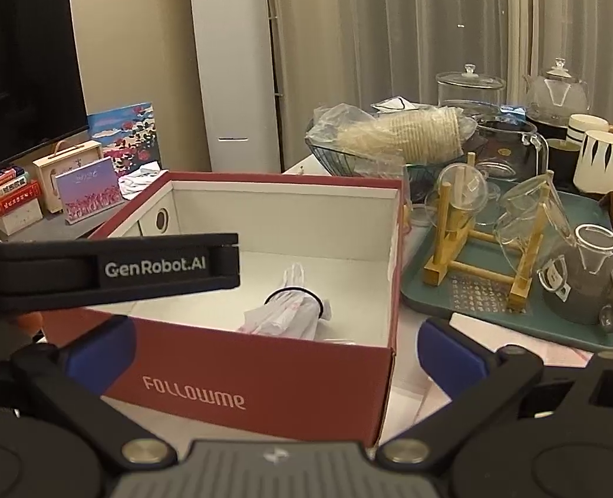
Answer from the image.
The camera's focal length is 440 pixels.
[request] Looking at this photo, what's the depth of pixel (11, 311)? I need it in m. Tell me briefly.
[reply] 0.10 meters from the camera.
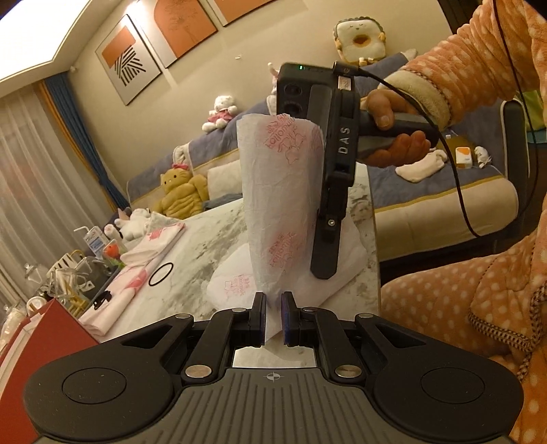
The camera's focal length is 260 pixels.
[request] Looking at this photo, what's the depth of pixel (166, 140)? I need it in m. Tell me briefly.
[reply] 1.83 meters from the camera.
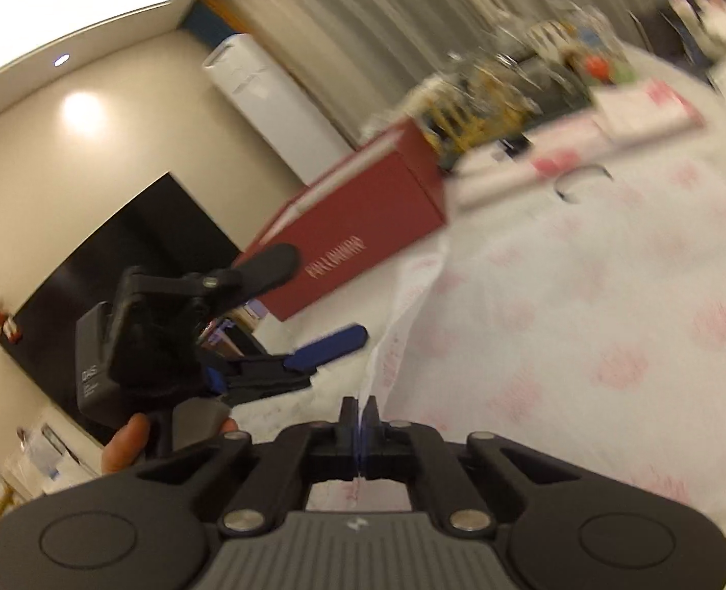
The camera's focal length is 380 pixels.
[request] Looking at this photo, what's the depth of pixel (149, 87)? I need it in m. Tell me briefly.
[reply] 1.94 meters from the camera.
